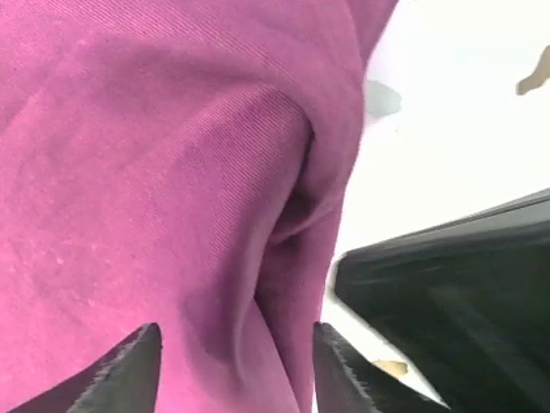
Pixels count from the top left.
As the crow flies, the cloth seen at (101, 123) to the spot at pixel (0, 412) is 14.1 centimeters.
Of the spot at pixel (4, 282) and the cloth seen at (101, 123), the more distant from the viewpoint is the spot at pixel (4, 282).
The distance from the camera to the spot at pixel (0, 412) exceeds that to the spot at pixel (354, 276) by 8.1 centimeters.
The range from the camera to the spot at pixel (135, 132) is 15.0 centimeters.
